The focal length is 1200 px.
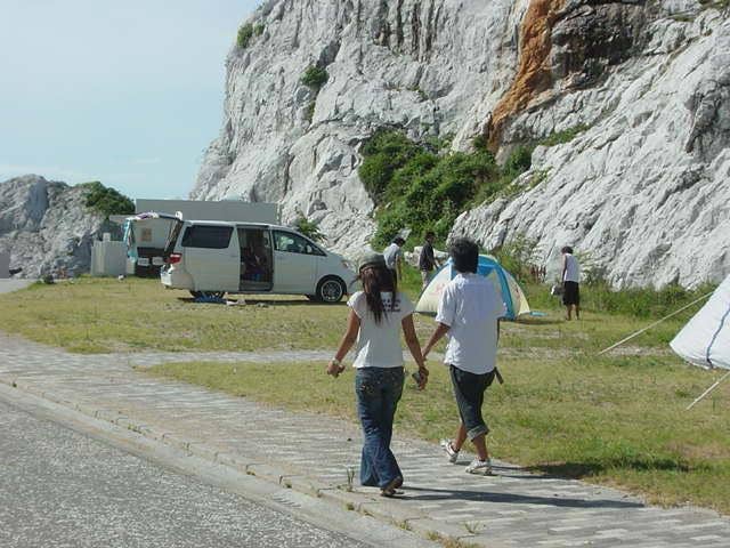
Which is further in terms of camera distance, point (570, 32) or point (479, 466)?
point (570, 32)

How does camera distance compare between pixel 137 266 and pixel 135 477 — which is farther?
pixel 137 266

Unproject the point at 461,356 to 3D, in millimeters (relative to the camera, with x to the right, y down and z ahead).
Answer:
(721, 619, 8953)

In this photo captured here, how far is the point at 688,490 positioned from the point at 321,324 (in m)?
14.8

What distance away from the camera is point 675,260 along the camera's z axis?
89.6 feet

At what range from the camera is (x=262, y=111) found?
62.5 metres

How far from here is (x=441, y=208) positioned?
41.5 metres

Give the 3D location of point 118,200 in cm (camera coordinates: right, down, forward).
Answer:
(-1354, -403, 6562)

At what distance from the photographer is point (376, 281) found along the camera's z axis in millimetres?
8500

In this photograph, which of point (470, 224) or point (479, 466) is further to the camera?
point (470, 224)

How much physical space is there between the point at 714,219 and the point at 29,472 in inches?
851

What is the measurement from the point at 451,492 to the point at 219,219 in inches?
1419

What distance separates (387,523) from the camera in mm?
7445

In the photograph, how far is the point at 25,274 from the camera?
64.4 metres

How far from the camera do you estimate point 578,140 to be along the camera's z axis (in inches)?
1431

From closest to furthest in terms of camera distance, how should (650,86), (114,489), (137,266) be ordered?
(114,489), (650,86), (137,266)

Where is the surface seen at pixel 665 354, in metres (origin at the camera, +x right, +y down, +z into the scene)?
(4.64, 1.24, 18.48)

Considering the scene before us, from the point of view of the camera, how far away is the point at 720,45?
3053cm

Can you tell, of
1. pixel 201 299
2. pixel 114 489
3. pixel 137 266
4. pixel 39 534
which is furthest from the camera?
pixel 137 266

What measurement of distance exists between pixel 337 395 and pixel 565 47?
29.2 m

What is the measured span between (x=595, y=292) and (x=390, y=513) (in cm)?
2120

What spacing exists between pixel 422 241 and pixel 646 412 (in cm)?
2823

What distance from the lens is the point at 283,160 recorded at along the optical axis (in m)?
56.4
